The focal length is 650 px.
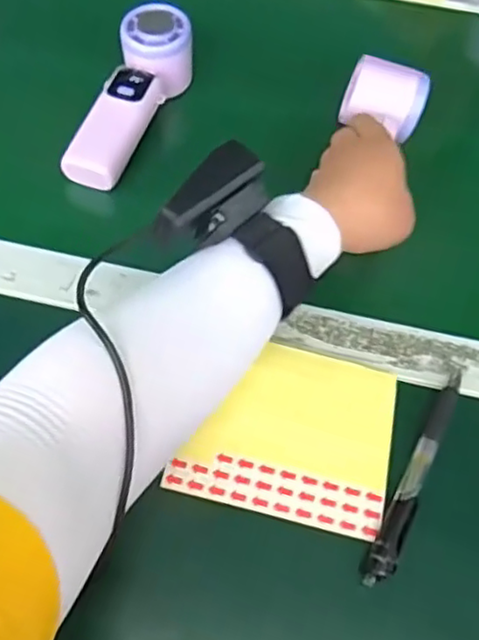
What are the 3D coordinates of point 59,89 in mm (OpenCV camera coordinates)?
(-196, -251, 688)

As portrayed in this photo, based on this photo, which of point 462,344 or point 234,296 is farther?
point 462,344

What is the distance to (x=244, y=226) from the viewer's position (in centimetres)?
33.8

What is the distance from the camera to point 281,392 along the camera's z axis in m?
0.399

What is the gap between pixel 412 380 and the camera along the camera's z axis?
40.0cm

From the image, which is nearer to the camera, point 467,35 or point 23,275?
point 23,275

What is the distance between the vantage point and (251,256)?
1.084 ft

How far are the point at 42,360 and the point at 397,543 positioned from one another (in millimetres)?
205

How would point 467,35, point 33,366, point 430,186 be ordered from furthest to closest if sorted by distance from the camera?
point 430,186
point 467,35
point 33,366

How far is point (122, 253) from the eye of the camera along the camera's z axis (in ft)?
1.056

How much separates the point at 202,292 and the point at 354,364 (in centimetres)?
13.8

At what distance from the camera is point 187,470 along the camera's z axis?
36.2 centimetres

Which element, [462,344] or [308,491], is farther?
[462,344]

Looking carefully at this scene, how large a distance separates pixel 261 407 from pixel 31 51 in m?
0.477

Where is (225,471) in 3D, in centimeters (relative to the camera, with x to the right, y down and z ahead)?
(-0.8, 8.4, 36.4)

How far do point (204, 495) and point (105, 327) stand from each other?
121 millimetres

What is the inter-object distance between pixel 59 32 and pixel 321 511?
0.557m

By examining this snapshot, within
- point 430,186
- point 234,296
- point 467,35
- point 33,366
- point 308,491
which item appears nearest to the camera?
point 33,366

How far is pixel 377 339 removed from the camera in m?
0.421

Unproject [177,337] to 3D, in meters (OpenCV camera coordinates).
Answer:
(-0.029, 0.008, 0.304)

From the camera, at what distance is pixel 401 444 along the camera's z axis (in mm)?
378

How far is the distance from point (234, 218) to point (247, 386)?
0.371 feet

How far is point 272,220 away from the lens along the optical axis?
1.122ft
